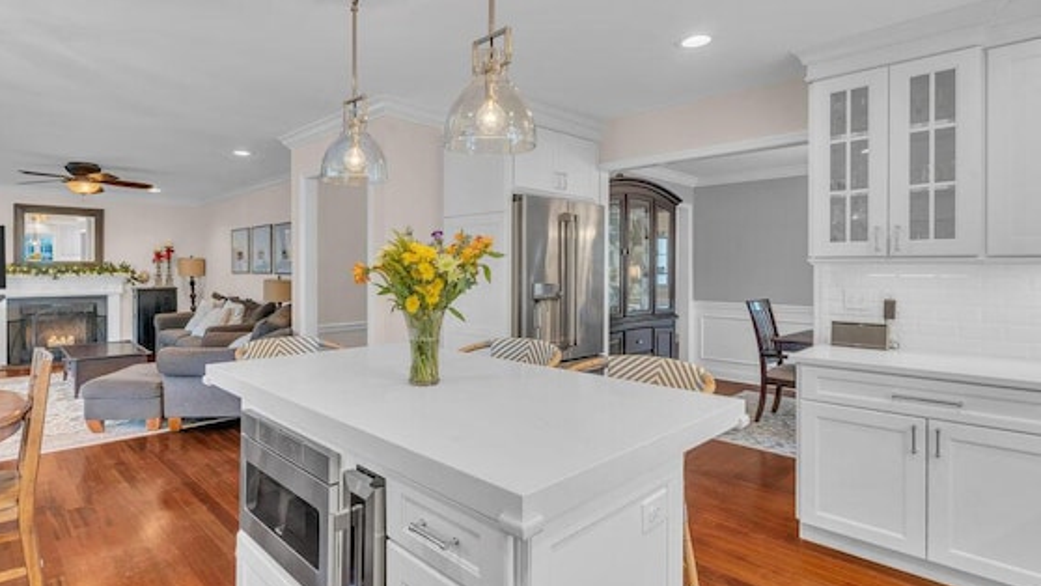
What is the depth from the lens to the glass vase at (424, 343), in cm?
190.5
